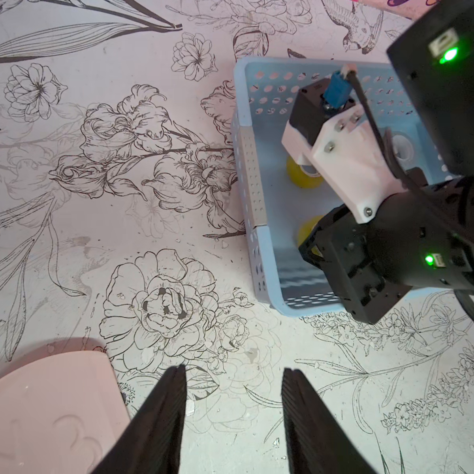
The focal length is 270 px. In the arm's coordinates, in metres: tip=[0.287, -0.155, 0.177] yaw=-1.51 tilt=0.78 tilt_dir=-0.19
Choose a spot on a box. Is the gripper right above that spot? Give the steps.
Box: pixel (252, 177)
Where the gripper would land: (194, 340)
Offset right in the picture ≈ 0.033 m
Offset up in the picture ≈ 0.120 m
Picture right, in the arm's axes = (cos(yaw), sin(yaw)) = (cos(-1.51), sin(-1.51)) = (0.061, -0.998)
Picture up, in the arm's axes = (-sin(yaw), cos(yaw)) = (0.998, 0.061)
Move = offset right × picture right + offset up × picture up = 0.033 × (0.061, -0.998) + 0.120 × (0.998, 0.061) = (0.122, -0.026) m
Goal = tip + move = (0.287, -0.155) + (0.122, -0.026) = (0.409, -0.181) m
Length of the move = √(0.122² + (-0.026)²) = 0.125 m
Lined up (within 0.02 m)? 0.125 ≥ 0.02, so no
